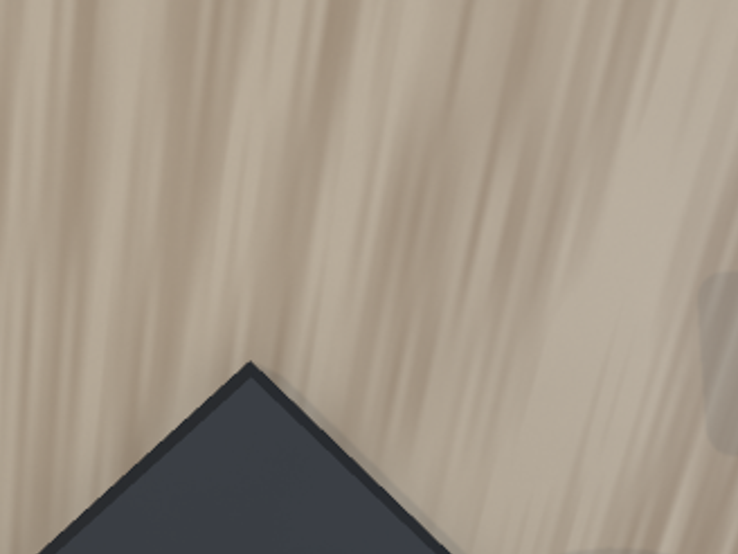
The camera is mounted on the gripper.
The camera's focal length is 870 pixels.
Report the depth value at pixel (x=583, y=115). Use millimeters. 147 mm.
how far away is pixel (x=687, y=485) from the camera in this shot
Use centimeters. 16.9 cm.
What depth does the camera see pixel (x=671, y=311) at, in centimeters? 15.9 cm.
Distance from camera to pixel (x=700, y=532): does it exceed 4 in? Yes.
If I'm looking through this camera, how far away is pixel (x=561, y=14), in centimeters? 14.2 cm.
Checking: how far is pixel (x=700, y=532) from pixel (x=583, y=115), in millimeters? 83 mm.
